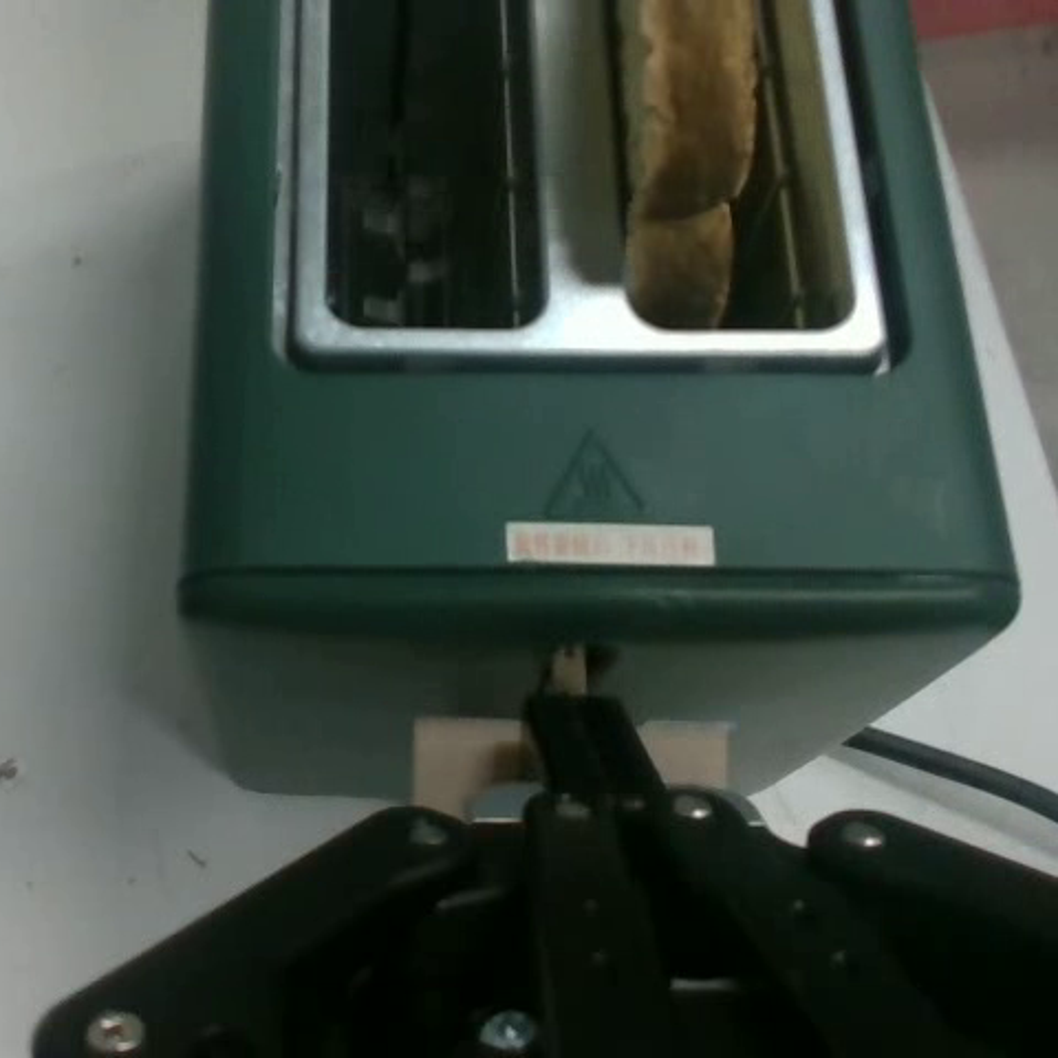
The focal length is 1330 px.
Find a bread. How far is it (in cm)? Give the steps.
Location: (677, 258)
Endpoints: (627, 266), (732, 266)
Size in the image = 732 - 627 = 105 px
True size ≈ 1.6 cm
Distance from the camera = focal length · true size / size in the image = 1330 · 1.6 / 105 = 20.3 cm
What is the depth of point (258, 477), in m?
0.201
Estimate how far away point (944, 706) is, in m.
0.354
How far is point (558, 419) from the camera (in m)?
0.204
